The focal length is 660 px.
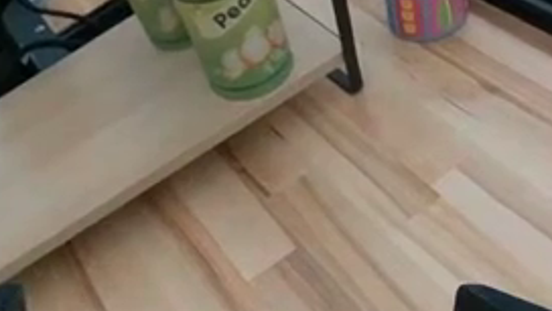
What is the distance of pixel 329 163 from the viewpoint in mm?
499

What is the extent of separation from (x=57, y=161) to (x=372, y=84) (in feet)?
0.84

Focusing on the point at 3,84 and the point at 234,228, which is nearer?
the point at 234,228

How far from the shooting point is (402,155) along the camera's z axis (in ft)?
1.60

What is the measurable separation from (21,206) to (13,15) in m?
0.28

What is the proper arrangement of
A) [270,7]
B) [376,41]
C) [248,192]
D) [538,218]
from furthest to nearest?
[376,41]
[248,192]
[270,7]
[538,218]

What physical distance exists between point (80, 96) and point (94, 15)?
17.2 centimetres

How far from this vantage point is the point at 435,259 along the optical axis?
0.43m

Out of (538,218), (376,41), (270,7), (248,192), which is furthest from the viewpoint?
(376,41)

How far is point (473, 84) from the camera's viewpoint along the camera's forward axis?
516 mm

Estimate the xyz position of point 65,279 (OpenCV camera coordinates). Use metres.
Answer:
(-0.161, 0.095, 0.485)

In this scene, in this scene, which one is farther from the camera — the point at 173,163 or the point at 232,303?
the point at 173,163

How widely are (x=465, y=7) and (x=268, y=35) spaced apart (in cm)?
18.1

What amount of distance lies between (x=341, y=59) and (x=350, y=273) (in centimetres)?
16.7

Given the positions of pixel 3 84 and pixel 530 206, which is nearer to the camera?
pixel 530 206

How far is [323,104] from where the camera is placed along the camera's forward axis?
0.54m

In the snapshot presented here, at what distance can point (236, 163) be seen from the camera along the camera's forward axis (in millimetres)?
522

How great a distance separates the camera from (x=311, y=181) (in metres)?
0.49

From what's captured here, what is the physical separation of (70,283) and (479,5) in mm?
398

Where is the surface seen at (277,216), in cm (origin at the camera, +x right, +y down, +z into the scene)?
(-0.1, 4.4, 47.8)

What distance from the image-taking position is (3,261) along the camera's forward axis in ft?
1.48

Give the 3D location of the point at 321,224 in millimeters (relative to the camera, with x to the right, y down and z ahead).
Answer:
(30, 48, 465)

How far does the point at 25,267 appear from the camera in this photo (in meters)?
0.50
